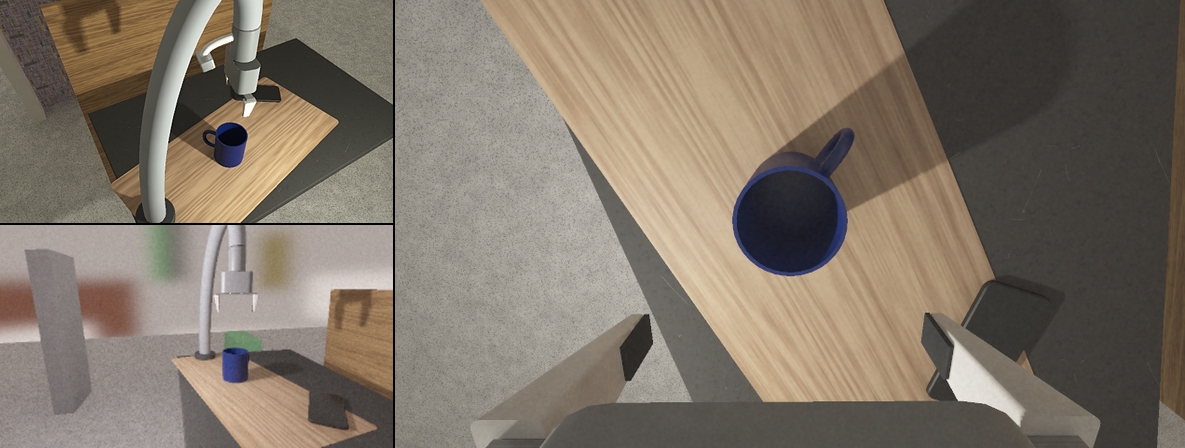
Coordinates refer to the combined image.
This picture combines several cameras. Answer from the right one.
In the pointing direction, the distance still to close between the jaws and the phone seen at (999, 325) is 202 millimetres.
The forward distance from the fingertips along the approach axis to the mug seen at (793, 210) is 208 millimetres.
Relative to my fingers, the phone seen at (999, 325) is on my right.
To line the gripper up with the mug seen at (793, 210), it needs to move 7 millimetres right.
